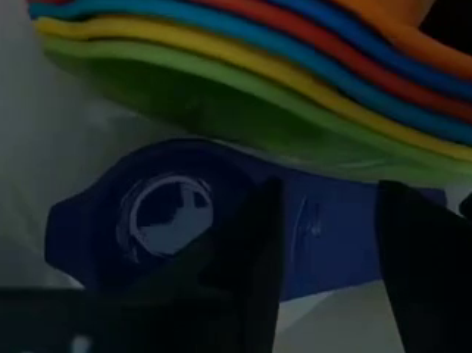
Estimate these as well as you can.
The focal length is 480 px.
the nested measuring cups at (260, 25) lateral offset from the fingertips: 1.5 centimetres left
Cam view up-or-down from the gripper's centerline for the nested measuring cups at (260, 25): Up
